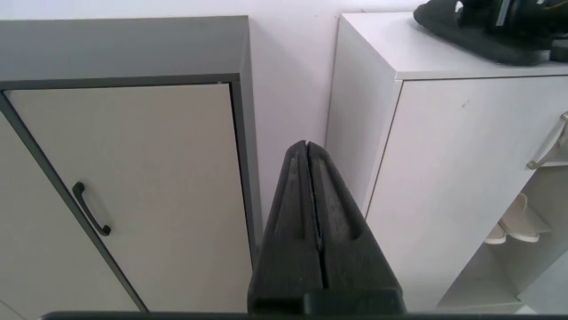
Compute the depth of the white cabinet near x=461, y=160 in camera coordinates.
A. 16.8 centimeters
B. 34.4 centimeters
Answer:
B
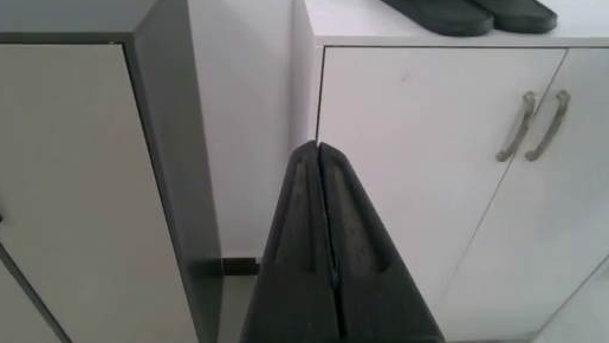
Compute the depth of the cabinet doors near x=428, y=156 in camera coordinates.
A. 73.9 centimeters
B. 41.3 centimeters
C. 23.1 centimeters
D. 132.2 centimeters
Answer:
B
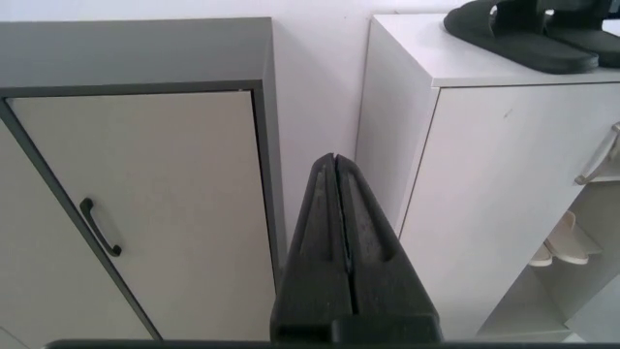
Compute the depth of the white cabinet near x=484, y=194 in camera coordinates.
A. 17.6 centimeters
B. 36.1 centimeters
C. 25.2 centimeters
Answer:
B
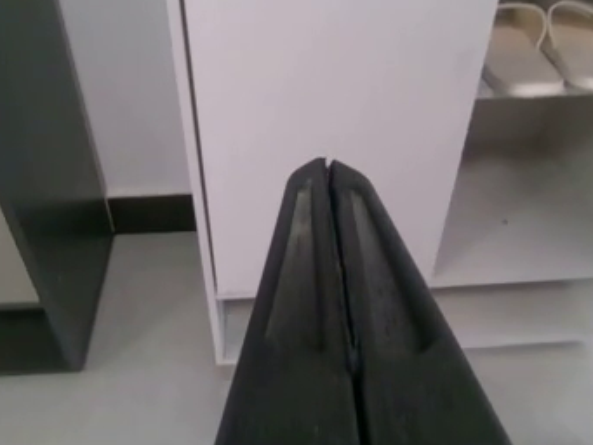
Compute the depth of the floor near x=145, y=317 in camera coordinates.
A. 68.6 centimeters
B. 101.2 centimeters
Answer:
A
